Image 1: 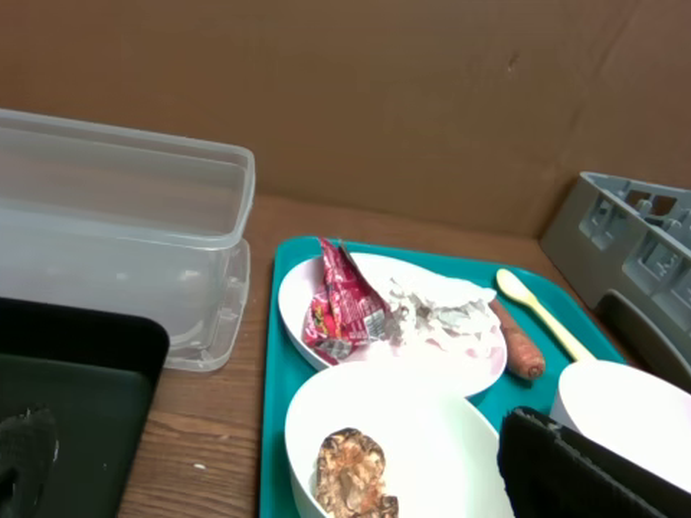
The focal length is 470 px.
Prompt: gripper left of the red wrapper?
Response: yes

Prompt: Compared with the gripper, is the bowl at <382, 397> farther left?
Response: no

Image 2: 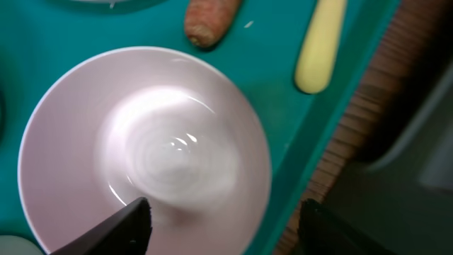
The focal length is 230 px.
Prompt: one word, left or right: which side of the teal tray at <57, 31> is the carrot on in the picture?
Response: right

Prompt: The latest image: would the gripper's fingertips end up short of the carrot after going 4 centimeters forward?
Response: yes

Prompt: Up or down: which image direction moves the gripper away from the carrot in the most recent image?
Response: down

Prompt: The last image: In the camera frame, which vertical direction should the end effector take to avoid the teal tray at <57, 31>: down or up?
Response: down

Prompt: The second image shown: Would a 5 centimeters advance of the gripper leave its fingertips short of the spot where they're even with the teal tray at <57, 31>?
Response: yes

